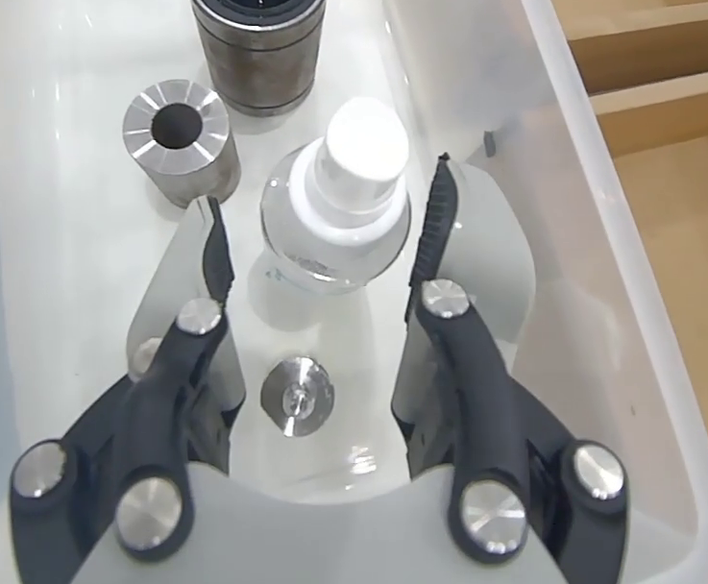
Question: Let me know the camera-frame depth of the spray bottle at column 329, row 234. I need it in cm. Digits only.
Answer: 9.5

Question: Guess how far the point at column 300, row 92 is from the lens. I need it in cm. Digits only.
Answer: 19.8

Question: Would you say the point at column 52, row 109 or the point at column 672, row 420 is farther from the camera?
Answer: point at column 52, row 109

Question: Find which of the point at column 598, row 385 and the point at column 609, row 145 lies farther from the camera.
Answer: point at column 609, row 145

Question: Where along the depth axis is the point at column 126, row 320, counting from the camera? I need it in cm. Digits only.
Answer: 19.6

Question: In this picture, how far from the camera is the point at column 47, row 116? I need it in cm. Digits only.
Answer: 19.5

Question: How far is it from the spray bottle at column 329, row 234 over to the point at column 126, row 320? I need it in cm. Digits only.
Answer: 13.9

